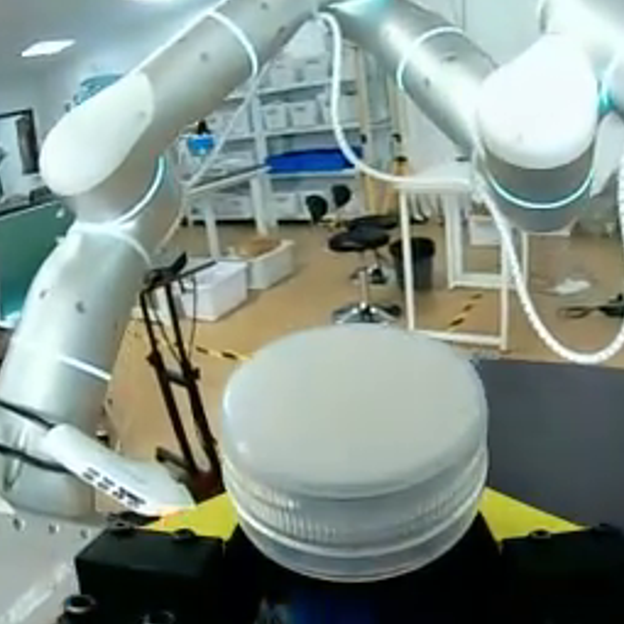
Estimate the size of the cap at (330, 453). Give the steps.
Physical span ≈ 4.0 cm
Endpoints: (223, 453), (485, 453)
Span in the image = 485 - 223 = 262 px
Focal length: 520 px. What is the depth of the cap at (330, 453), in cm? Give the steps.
Distance from the camera = focal length * physical span / span in the image = 520 * 4.0 / 262 = 7.9 cm
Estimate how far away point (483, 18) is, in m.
3.75
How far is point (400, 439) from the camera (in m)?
0.07
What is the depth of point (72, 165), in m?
0.43
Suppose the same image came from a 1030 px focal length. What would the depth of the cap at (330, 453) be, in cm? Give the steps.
Distance from the camera = focal length * physical span / span in the image = 1030 * 4.0 / 262 = 15.7 cm
